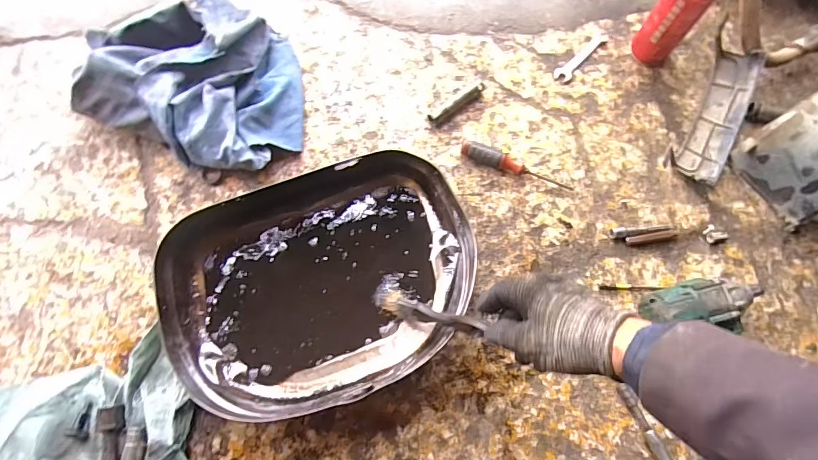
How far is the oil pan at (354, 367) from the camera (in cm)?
52.0
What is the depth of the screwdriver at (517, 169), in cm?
58.9
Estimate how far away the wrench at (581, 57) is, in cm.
65.9
